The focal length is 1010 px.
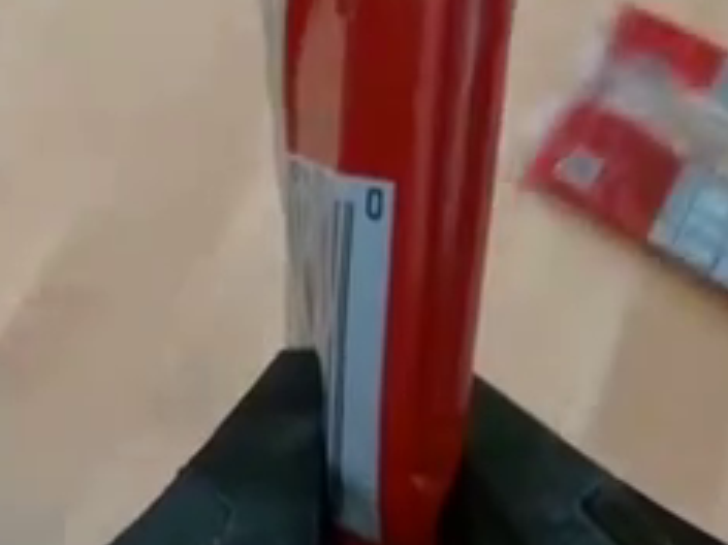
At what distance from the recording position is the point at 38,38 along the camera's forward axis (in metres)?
0.359

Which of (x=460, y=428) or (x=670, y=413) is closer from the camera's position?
(x=460, y=428)

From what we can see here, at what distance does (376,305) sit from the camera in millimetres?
77

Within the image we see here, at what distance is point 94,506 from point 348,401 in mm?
238

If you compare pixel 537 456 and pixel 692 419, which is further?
pixel 692 419

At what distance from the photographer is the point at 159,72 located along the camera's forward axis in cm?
36.4

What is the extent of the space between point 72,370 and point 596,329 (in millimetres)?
179

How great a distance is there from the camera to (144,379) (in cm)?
31.4

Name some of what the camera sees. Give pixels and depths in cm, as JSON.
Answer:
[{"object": "bag", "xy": [376, 391], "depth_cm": 7.7}]

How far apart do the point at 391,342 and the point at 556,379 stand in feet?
0.914

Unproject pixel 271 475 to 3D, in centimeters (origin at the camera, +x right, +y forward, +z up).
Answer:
(-0.7, 7.5, -1.5)

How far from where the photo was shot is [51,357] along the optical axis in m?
0.310

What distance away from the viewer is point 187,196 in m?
0.345

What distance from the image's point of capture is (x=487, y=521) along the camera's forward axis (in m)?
0.073

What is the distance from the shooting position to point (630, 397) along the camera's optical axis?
35.0 cm

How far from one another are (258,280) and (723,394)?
0.165 meters

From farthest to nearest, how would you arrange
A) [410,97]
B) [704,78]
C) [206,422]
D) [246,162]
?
1. [704,78]
2. [246,162]
3. [206,422]
4. [410,97]

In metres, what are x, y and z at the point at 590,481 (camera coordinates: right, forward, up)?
(0.016, 0.076, -0.015)
